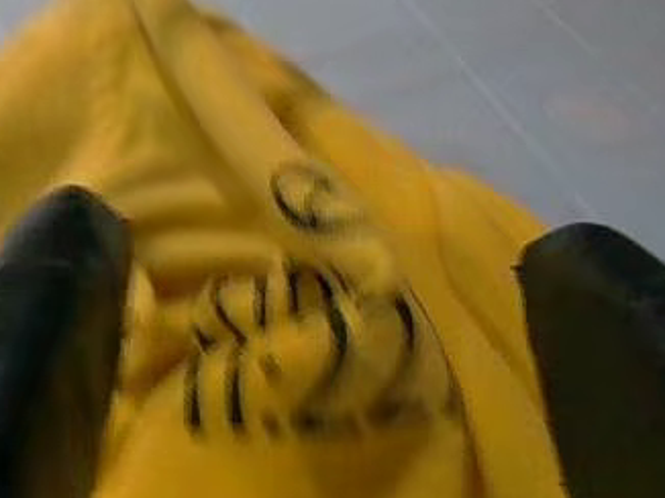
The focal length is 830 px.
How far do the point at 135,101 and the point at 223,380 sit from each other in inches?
3.49

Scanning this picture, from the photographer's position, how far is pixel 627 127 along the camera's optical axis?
42.6cm

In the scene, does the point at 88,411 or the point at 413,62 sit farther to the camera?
the point at 413,62

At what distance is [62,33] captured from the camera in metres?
0.216

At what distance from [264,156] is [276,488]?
0.074m

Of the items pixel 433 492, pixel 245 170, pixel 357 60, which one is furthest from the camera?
pixel 357 60

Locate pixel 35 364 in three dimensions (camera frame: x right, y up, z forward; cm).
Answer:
(-2.4, -0.9, 6.6)

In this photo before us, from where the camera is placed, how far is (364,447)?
14.7 centimetres

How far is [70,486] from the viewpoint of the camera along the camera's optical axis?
0.074 m

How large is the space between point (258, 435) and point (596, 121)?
0.325 meters

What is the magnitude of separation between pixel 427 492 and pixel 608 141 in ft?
0.991

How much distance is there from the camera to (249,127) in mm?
191

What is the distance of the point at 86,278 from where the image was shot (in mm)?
80

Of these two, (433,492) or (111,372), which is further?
(433,492)

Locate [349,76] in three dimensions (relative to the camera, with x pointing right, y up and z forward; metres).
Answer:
(0.007, 0.078, 0.375)

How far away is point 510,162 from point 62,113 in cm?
21.3

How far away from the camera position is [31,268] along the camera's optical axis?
77 mm

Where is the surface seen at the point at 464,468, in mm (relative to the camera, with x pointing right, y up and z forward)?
(23, -38, 148)

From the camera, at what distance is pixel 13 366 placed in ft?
0.212

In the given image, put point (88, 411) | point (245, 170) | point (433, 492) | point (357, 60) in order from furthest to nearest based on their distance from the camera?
point (357, 60) > point (245, 170) > point (433, 492) > point (88, 411)

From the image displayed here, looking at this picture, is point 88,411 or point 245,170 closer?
point 88,411

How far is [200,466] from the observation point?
0.479 ft
